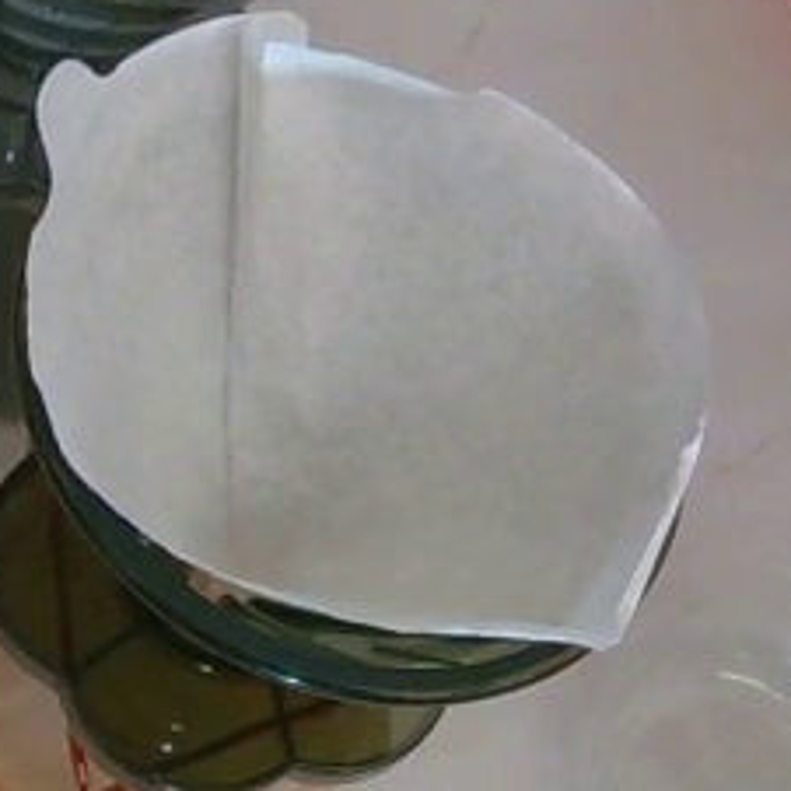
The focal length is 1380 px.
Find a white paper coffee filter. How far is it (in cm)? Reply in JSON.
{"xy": [365, 337], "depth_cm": 23.9}
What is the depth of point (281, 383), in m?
0.24
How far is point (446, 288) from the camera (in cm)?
23.3
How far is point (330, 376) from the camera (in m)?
0.24
